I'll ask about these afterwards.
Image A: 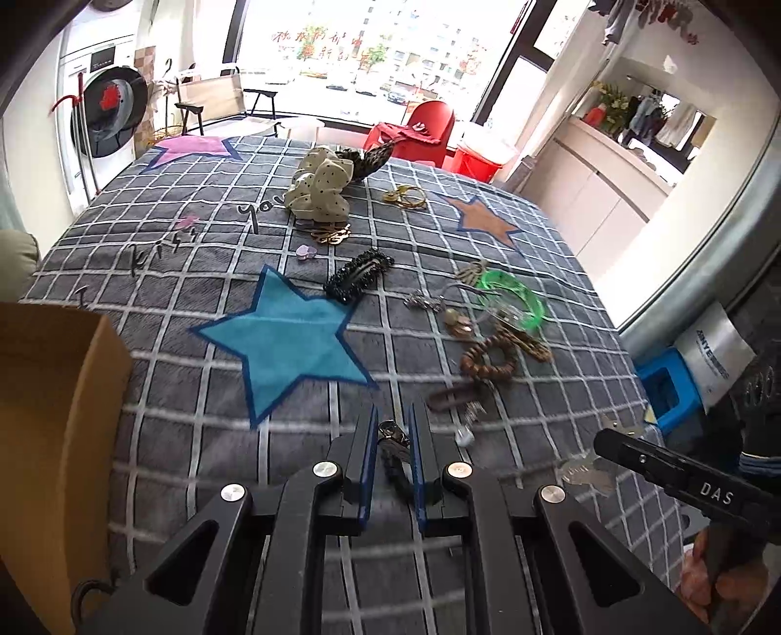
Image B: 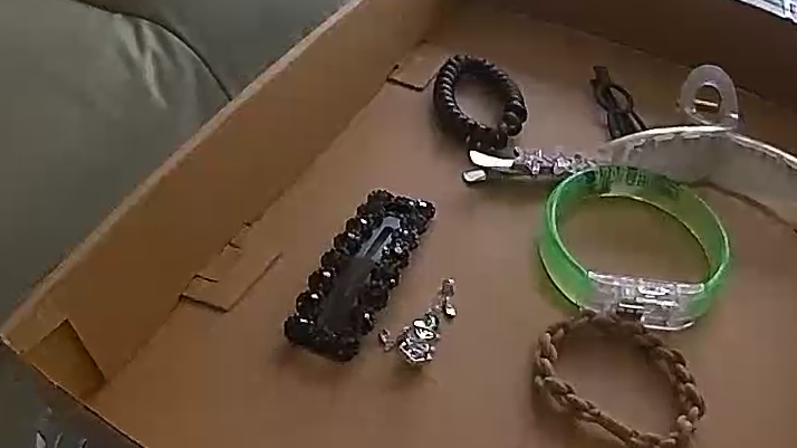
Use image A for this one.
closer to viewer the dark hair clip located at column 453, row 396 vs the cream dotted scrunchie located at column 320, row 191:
dark hair clip
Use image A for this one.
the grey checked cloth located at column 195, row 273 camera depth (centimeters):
20.6
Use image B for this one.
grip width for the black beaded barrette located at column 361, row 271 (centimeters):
3.0
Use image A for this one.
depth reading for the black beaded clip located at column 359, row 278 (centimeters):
25.2
